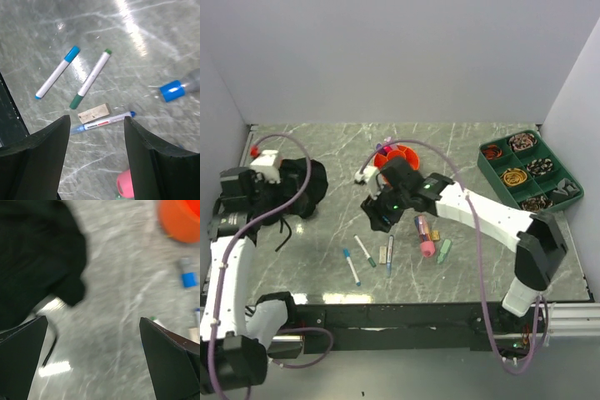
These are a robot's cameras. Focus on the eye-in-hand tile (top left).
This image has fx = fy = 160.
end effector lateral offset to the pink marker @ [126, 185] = right 4.5 centimeters
